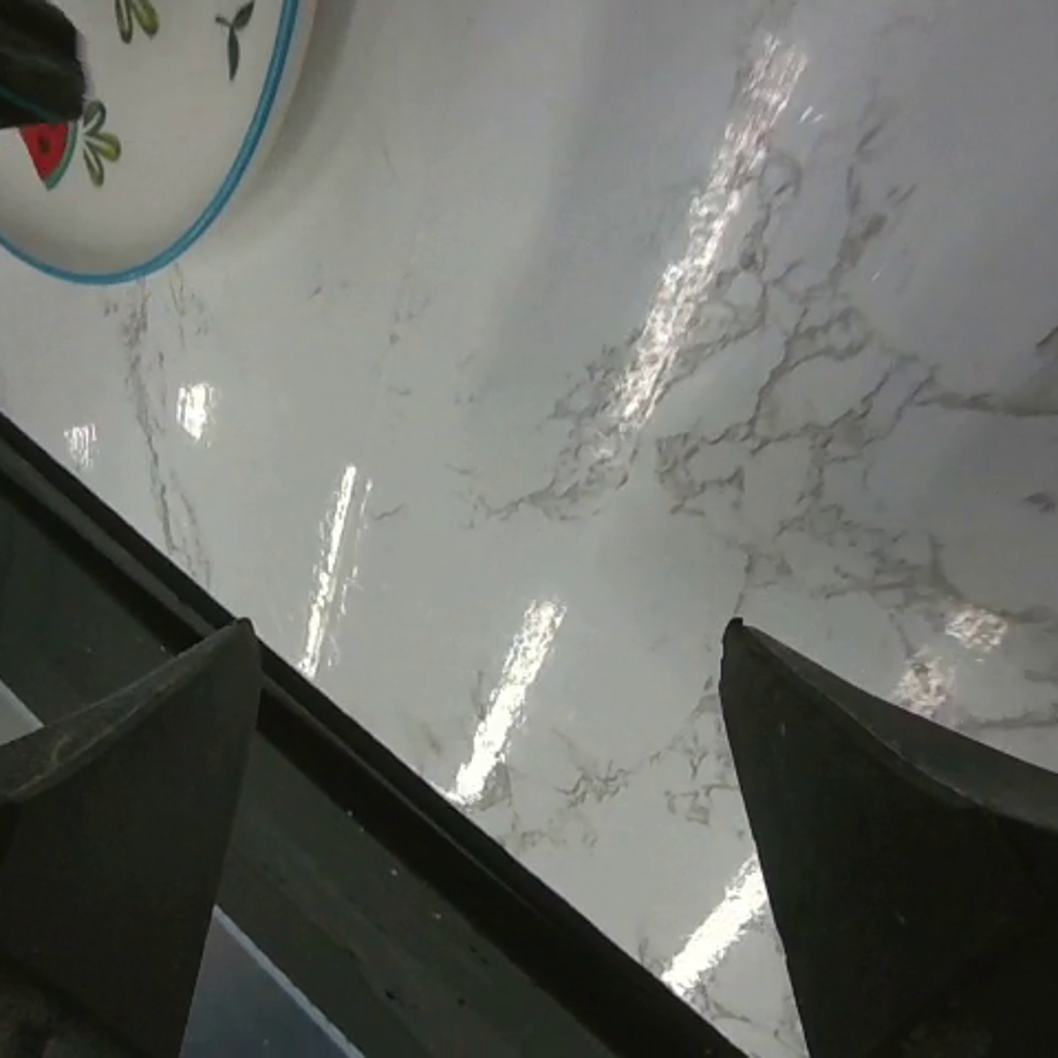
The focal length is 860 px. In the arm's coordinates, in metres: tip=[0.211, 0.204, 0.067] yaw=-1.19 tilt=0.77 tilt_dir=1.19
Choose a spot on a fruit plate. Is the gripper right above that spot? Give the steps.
Fruit plate: at (177, 133)
Where the gripper would land: (640, 546)
Gap right in the image ≈ -0.140 m
Gap up in the image ≈ 0.091 m
Image right, in the arm's axes = (cos(yaw), sin(yaw)) = (cos(-1.19), sin(-1.19)) = (0.372, -0.928)
Image up, in the arm's axes = (-sin(yaw), cos(yaw)) = (0.928, 0.372)
Move = gap right * image right + gap up * image up = -0.140 * (0.372, -0.928) + 0.091 * (0.928, 0.372) = (0.032, 0.164) m
New position = tip + move = (0.211, 0.204) + (0.032, 0.164) = (0.243, 0.368) m
Distance to move = sqrt(0.032^2 + 0.164^2) = 0.167 m
Lined up (within 0.02 m)? 0.167 >= 0.02, so no
